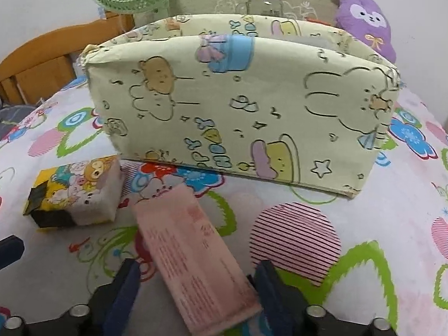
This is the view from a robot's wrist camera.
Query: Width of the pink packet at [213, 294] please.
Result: 3.8 cm
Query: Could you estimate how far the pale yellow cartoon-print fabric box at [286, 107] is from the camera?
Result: 11.4 cm
